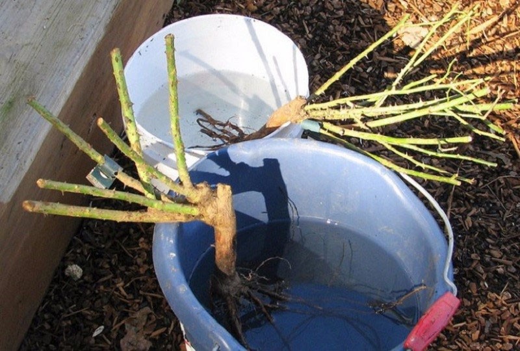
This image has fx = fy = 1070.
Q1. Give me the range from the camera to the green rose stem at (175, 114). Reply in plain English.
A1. About 1.32 metres.

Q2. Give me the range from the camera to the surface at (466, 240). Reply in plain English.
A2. About 1.80 metres.

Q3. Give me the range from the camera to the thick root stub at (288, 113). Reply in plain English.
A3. About 1.56 metres.

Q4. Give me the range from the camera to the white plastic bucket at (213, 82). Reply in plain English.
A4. About 1.88 metres.

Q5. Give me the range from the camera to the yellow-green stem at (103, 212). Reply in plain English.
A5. About 1.33 metres.

